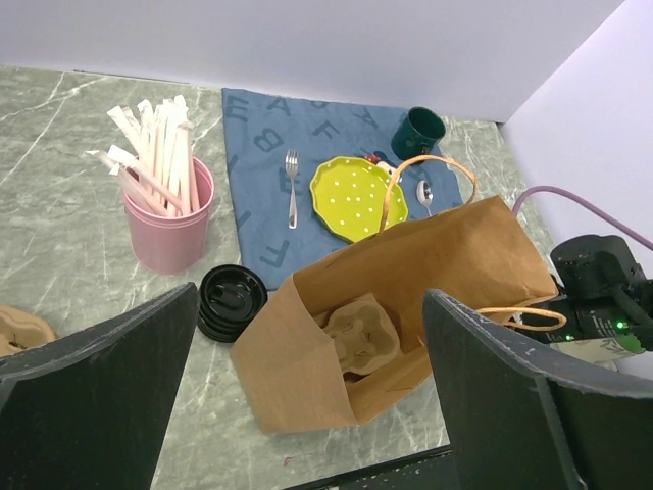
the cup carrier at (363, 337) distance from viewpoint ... 62.2 centimetres
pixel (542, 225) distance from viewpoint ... 93.4 centimetres
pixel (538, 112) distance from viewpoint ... 98.8 centimetres
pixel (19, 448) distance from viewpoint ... 6.4 centimetres
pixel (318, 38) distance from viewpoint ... 74.3 centimetres
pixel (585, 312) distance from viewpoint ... 45.4 centimetres
